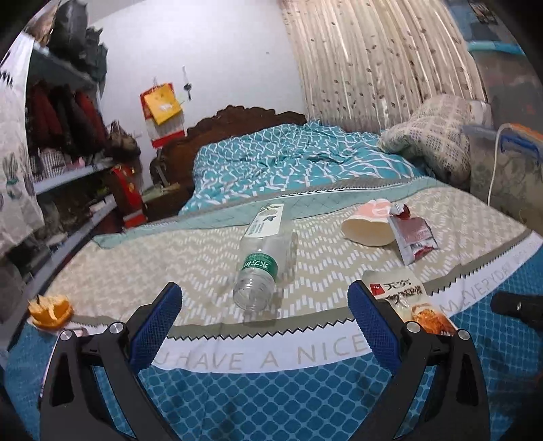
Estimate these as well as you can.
What depth does the camera see the spot at (402, 195) at? A rough figure will do. Spell it out.
Answer:
Four hundred thirty-six millimetres.
quick check: the spot at (428, 204) or the spot at (409, 229) closer to cam?
Answer:
The spot at (409, 229).
Any idea how far the spot at (277, 79) is from the spot at (409, 229)? A rough figure will do. Spell it out.
Answer:
Two thousand four hundred twenty-one millimetres.
What's the range from the camera to the spot at (332, 266)? A rough figure will do. Spell it out.
Answer:
Two hundred sixty-four millimetres.
Which one is more distant from the lens: the spot at (259, 148) or the spot at (307, 126)?
Answer:
The spot at (307, 126).
Tell me the distance from the viewpoint to the spot at (277, 79). A rough figure will do. Spell it out.
Answer:
One thousand nine hundred forty-eight millimetres.
Estimate the true distance between the spot at (332, 266) and the spot at (259, 148). A rough figure will do. Spell it out.
Answer:
One thousand six hundred thirty-nine millimetres.
